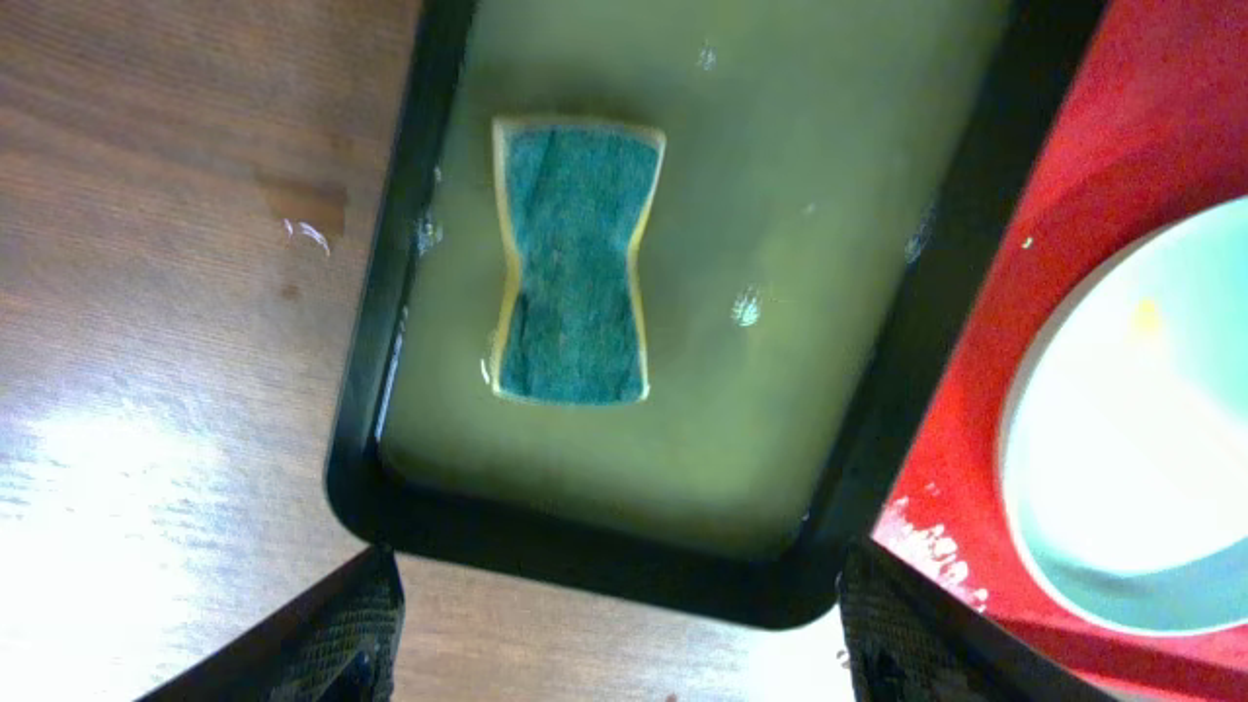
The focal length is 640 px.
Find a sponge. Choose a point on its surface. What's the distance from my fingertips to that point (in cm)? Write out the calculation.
Where the fingertips would meet: at (620, 576), depth ~ 9.5 cm
Sponge: at (574, 164), depth ~ 19.6 cm
Ahead = object depth - fingertip depth = 19.6 - 9.5 = 10.1 cm
Right of the fingertips ~ -1.5 cm
Down from the fingertips ~ -9.2 cm
Total distance = sqrt(ahead**2 + right**2 + down**2) = sqrt(10.1**2 + (-1.5)**2 + (-9.2)**2) = 13.7 cm
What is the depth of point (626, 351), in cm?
21.1
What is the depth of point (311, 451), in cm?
24.4
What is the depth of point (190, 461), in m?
0.241
